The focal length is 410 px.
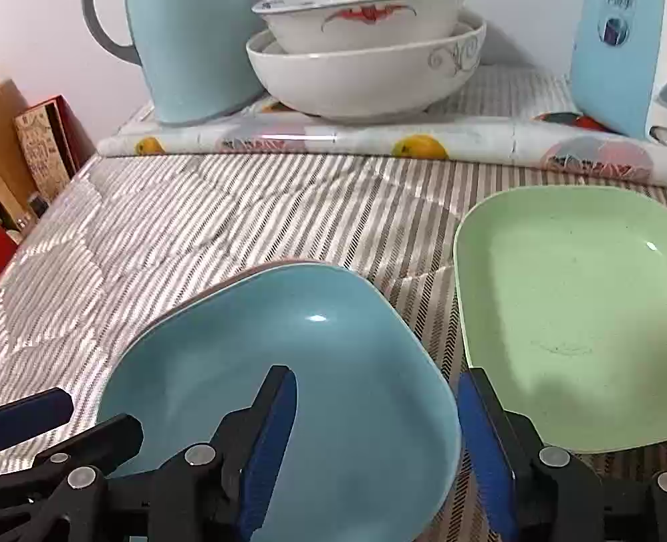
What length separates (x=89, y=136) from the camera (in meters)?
0.633

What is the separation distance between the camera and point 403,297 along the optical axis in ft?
0.678

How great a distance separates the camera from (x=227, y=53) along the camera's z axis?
1.113 feet

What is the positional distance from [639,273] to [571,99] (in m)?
0.202

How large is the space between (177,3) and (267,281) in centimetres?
28.0

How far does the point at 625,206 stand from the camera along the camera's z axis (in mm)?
184

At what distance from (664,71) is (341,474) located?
0.308 meters

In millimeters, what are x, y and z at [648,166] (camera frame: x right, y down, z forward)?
(206, -70, 207)

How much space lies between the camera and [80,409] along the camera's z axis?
0.198m

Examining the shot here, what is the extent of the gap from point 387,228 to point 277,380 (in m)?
0.150

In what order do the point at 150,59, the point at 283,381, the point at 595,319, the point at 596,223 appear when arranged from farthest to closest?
the point at 150,59, the point at 596,223, the point at 595,319, the point at 283,381

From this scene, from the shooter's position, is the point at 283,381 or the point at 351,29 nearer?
the point at 283,381

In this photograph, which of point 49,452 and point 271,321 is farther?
point 271,321

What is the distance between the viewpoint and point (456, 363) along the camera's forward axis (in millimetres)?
178

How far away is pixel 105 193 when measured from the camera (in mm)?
337

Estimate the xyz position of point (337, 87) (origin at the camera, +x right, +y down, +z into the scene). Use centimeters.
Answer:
(0.1, -12.1, 25.3)

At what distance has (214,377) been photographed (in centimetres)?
18.9

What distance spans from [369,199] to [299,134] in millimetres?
79

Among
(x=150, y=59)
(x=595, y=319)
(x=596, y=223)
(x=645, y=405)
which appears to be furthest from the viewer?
(x=150, y=59)

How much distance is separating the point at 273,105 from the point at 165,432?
0.308 metres

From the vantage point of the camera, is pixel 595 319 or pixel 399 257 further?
pixel 399 257

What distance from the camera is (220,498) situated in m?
0.071

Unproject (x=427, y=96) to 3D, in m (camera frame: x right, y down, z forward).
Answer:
(0.063, -0.121, 0.262)
